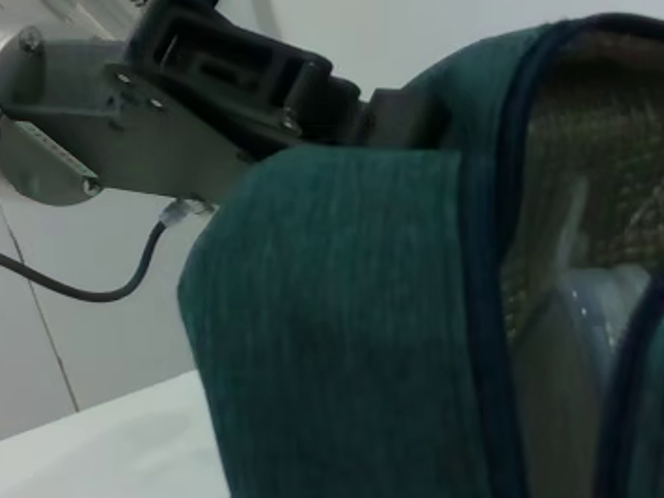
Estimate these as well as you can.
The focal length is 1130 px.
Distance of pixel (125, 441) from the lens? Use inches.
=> 23.8 in
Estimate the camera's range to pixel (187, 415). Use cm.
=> 61.9 cm
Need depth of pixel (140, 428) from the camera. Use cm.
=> 61.9 cm
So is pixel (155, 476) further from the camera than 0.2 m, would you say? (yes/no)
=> yes
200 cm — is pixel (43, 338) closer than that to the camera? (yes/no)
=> yes
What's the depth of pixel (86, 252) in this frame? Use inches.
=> 54.7 in
